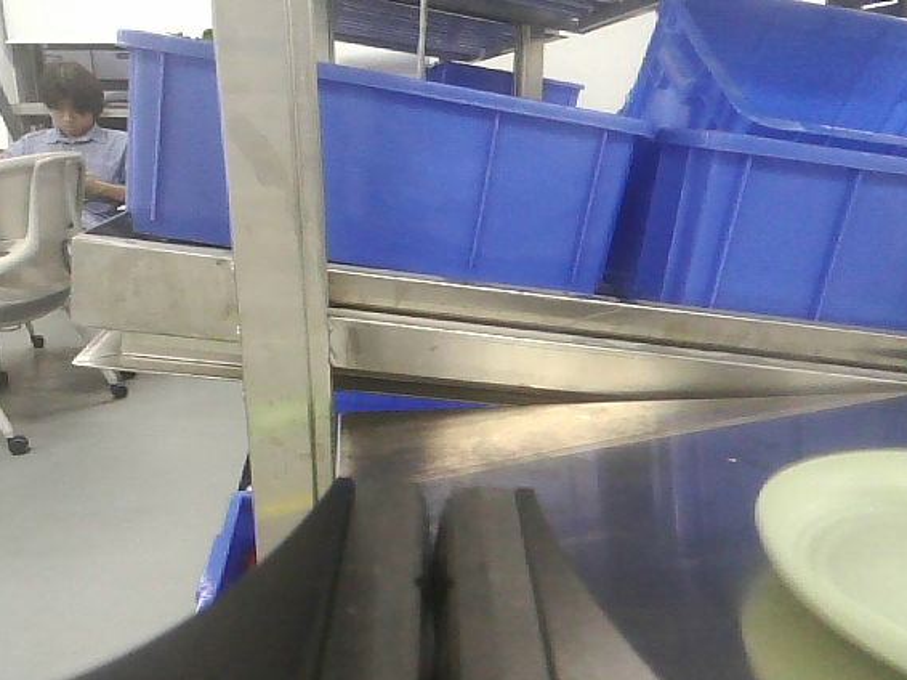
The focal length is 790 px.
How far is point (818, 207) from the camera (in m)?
0.673
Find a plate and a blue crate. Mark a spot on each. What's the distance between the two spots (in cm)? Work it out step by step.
Plate: at (853, 522), depth: about 41.3 cm
Blue crate: at (763, 225), depth: about 67.4 cm
Offset across the image: about 20.6 cm
Depth offset = 67.4 - 41.3 = 26.1 cm
Straight-line distance = sqrt(offset across the image^2 + depth offset^2) = sqrt(20.6^2 + 26.1^2) = 33.3 cm
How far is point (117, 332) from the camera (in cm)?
63.2
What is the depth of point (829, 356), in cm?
68.6
